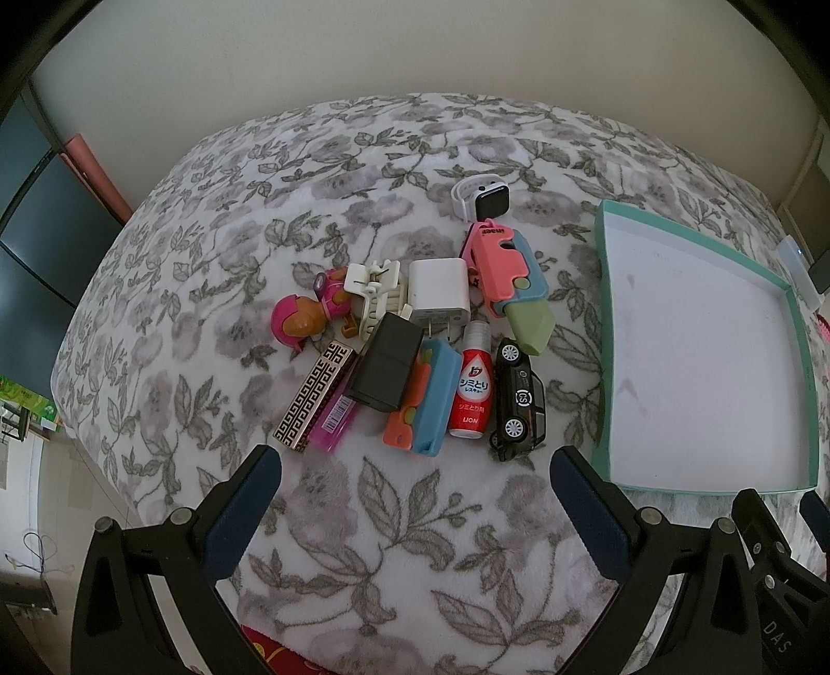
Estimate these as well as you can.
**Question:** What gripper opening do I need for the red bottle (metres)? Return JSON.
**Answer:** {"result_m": 0.020}

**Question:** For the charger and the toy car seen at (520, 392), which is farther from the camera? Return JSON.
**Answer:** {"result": "charger"}

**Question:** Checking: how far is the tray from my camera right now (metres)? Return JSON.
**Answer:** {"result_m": 0.166}

